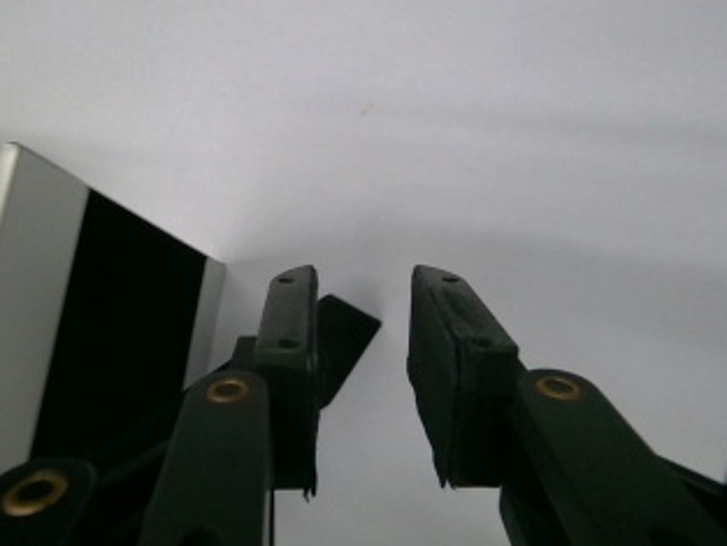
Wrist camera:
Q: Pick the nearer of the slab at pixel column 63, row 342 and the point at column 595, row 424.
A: The point at column 595, row 424.
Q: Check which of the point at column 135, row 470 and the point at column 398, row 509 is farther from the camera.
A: The point at column 398, row 509.
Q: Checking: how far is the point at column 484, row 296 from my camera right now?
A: Roughly 22.9 centimeters.
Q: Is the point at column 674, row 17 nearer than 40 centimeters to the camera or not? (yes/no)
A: Yes.
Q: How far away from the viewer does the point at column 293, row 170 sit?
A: Roughly 26.8 centimeters.
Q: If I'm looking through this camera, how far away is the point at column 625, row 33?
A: Roughly 23.5 centimeters.
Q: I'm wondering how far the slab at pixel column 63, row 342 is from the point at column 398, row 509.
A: Roughly 15.4 centimeters.
